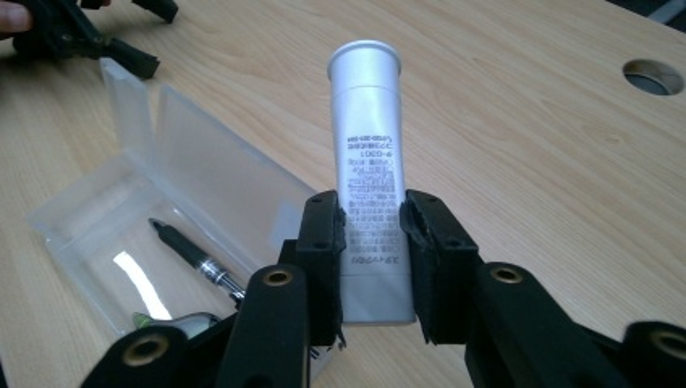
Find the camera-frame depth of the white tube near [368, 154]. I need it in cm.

Approx. 10.4 cm

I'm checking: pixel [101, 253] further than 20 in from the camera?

No

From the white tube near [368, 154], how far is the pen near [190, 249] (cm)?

Approx. 16.8 cm

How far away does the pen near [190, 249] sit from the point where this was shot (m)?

Approx. 0.226 m

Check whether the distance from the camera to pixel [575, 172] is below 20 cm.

No

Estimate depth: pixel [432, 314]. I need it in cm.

Approx. 7.6 cm

